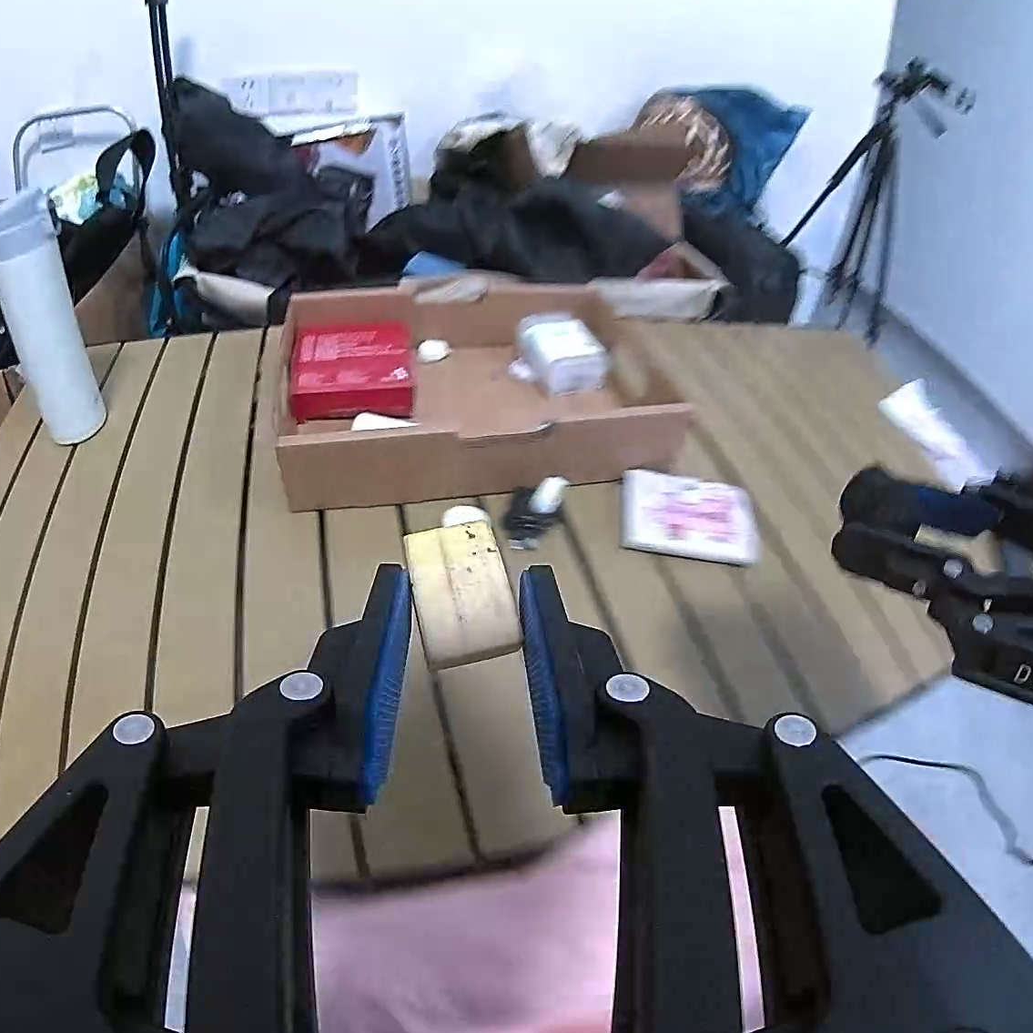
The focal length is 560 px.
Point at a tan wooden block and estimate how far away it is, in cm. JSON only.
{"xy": [460, 592], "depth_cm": 11.9}
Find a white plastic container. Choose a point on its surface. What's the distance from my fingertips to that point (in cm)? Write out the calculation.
Where the fingertips would meet: pixel (461, 584), depth ≈ 13.1 cm
White plastic container: pixel (563, 351), depth ≈ 50.2 cm
Forward = object depth − fingertip depth = 50.2 − 13.1 = 37.1 cm
Right of the fingertips ≈ 9.3 cm
Down from the fingertips ≈ -11.4 cm
Distance = √(forward² + right² + down²) = √(37.1² + 9.3² + (-11.4)²) = 39.9 cm
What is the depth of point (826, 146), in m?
1.075
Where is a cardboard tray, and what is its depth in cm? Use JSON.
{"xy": [468, 465], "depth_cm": 39.4}
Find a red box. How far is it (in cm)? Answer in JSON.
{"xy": [351, 381], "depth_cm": 45.2}
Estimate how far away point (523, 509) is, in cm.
39.4
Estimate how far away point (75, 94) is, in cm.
72.2
